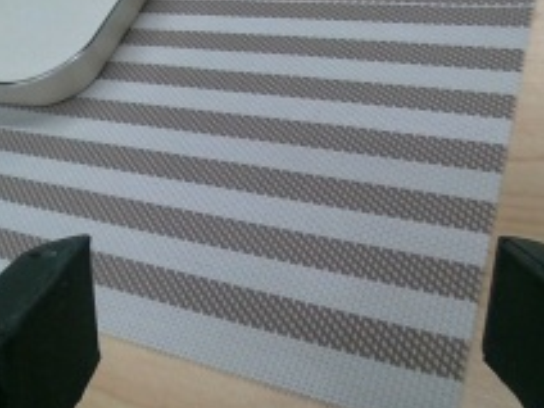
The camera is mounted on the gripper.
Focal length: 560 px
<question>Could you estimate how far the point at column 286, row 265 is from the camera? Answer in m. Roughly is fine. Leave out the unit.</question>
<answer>0.17</answer>
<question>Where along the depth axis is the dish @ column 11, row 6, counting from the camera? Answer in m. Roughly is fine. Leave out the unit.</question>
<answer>0.30</answer>
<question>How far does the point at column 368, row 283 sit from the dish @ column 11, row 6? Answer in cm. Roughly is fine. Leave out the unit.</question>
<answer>25</answer>
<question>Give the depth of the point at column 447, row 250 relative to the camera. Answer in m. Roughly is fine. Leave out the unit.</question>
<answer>0.16</answer>
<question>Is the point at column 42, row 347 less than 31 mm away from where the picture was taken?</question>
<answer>no</answer>
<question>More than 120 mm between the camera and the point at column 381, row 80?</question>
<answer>yes</answer>
